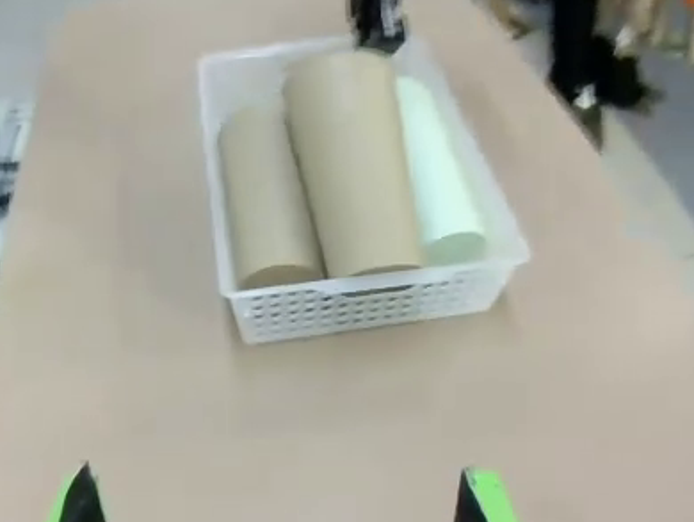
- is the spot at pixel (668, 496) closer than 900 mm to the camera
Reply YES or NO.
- YES
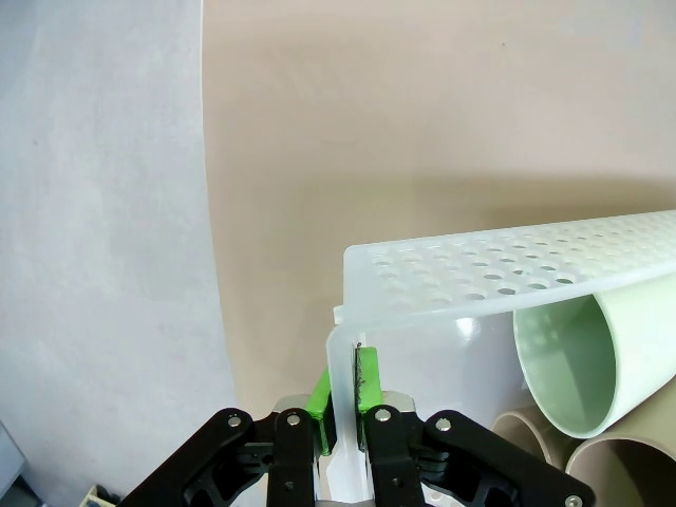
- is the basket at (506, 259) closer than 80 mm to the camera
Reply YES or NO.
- NO
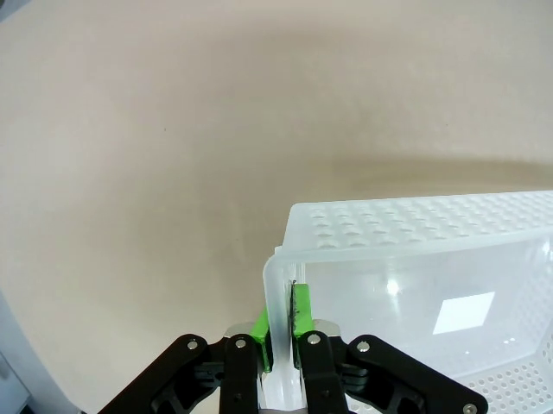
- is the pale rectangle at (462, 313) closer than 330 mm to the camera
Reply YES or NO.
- YES
